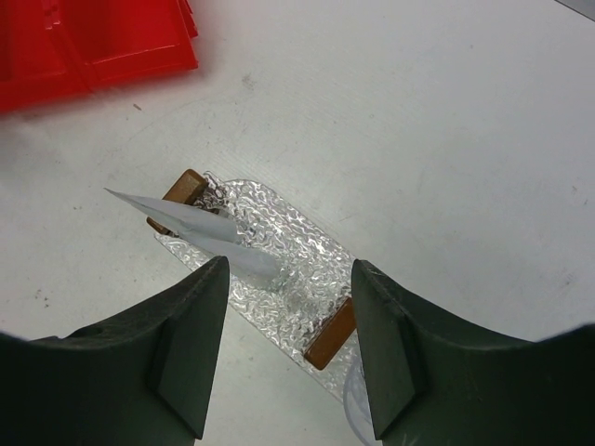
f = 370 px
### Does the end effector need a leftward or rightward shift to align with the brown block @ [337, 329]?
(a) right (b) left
a

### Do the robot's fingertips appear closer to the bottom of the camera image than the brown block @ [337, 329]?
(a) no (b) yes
a

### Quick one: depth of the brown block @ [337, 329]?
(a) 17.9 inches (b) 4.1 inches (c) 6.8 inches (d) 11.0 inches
d

